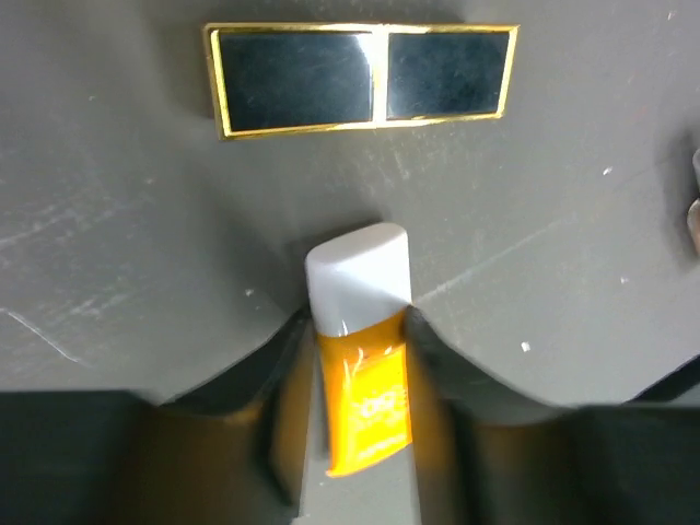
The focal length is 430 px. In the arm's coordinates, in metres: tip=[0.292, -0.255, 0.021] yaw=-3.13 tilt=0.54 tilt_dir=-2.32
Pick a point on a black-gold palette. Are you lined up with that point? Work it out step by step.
Black-gold palette: at (282, 77)
Where the gripper would land: (358, 318)
Gap right in the picture ≈ -0.023 m
Gap up in the picture ≈ 0.080 m
Picture right, in the arm's axes = (cos(yaw), sin(yaw)) = (cos(-3.13), sin(-3.13)) = (-1.000, -0.012)
Picture up, in the arm's axes = (-sin(yaw), cos(yaw)) = (0.012, -1.000)
Move = gap right × picture right + gap up × picture up = -0.023 × (-1.000, -0.012) + 0.080 × (0.012, -1.000) = (0.024, -0.080) m
New position = tip + move = (0.292, -0.255) + (0.024, -0.080) = (0.316, -0.335) m
Distance to move = √(0.024² + (-0.080)²) = 0.084 m
Lined up (within 0.02 m)? 0.084 ≥ 0.02, so no
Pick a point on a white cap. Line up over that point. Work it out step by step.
White cap: at (358, 272)
Where the gripper would land: (358, 318)
Gap right in the picture ≈ -0.004 m
Gap up in the picture ≈ 0.025 m
Picture right, in the arm's axes = (cos(yaw), sin(yaw)) = (cos(-3.13), sin(-3.13)) = (-1.000, -0.012)
Picture up, in the arm's axes = (-sin(yaw), cos(yaw)) = (0.012, -1.000)
Move = gap right × picture right + gap up × picture up = -0.004 × (-1.000, -0.012) + 0.025 × (0.012, -1.000) = (0.004, -0.025) m
New position = tip + move = (0.292, -0.255) + (0.004, -0.025) = (0.296, -0.280) m
Distance to move = √(0.004² + (-0.025)²) = 0.025 m
Lined up before moving (within 0.02 m)? 0.025 ≥ 0.02, so no
